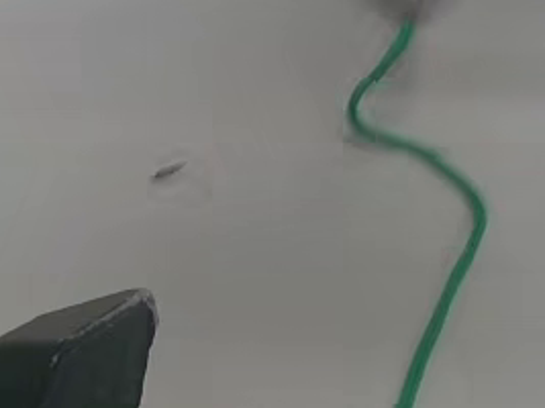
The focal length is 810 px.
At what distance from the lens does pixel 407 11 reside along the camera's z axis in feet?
0.694

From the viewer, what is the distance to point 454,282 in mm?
170

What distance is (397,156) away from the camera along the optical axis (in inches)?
7.57

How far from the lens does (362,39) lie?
8.26 inches

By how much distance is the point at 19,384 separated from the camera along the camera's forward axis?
71 millimetres
